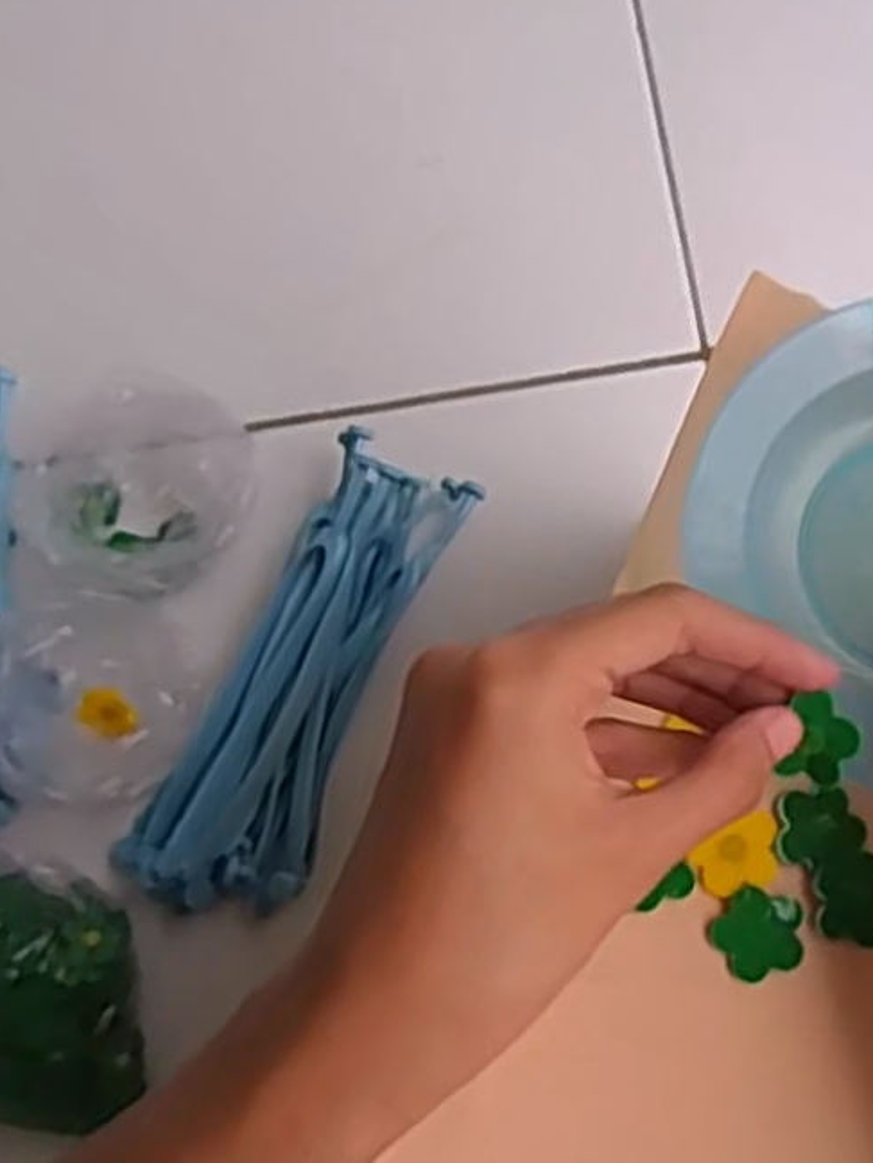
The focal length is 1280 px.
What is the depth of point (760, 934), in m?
0.322
